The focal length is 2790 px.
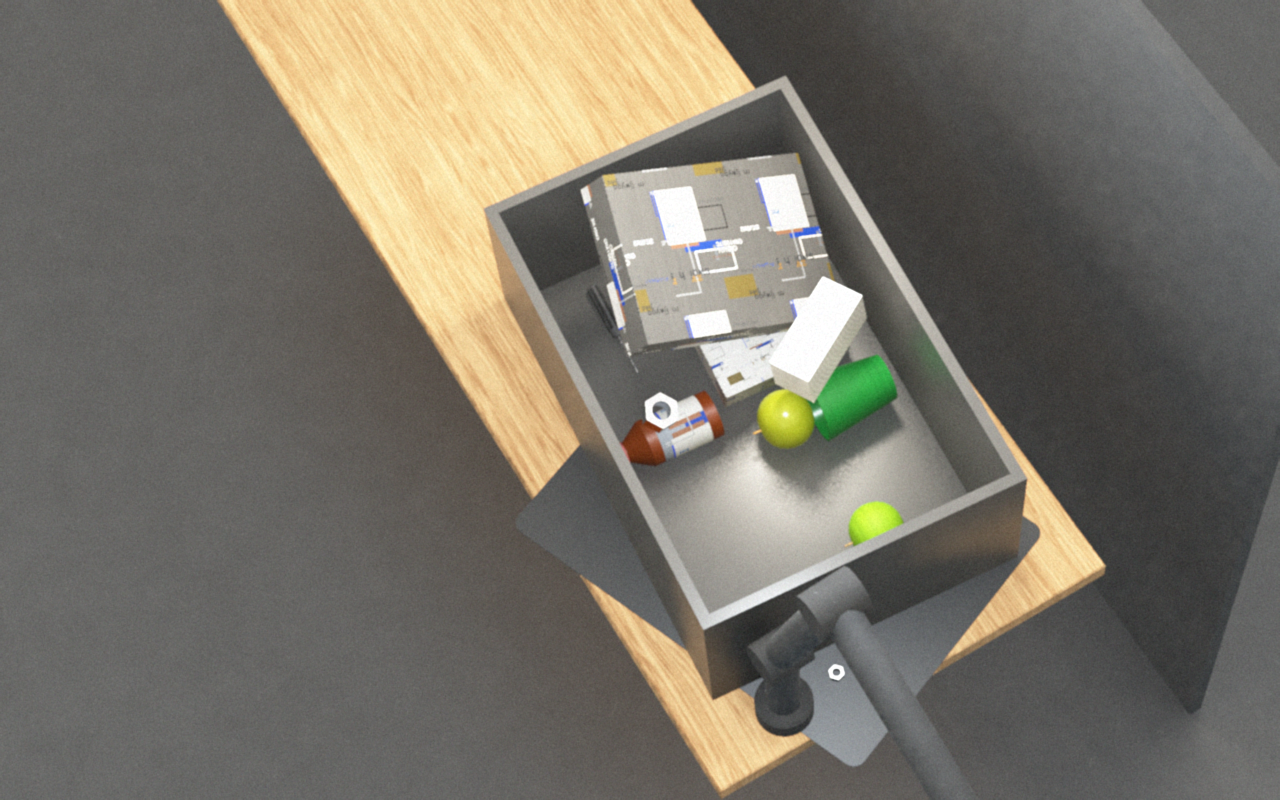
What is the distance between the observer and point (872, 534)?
3.248m

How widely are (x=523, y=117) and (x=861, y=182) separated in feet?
2.394

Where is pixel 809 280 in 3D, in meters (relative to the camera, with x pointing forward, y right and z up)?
(3.339, 0.203, 0.143)

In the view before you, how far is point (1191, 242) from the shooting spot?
3.134m

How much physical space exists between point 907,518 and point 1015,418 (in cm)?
78.1

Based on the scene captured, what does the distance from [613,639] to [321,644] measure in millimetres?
437

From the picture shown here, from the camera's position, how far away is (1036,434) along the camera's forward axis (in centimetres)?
401.0

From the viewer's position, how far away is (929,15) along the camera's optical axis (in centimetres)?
353.6

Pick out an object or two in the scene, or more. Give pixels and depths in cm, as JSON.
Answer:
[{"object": "block", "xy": [818, 339], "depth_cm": 325.9}, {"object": "screwdriver", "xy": [606, 314], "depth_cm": 346.0}]

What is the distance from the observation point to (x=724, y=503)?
3.350 m

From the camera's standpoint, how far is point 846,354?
11.249 ft

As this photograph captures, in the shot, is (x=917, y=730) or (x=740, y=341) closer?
(x=917, y=730)

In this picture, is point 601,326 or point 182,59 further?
point 182,59

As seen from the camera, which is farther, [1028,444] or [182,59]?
[182,59]

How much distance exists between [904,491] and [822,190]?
0.376m

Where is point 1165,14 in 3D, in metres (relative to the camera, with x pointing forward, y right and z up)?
(4.560, 0.858, 0.629)

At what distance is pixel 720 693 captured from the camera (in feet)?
10.611

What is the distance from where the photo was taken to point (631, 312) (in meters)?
3.217
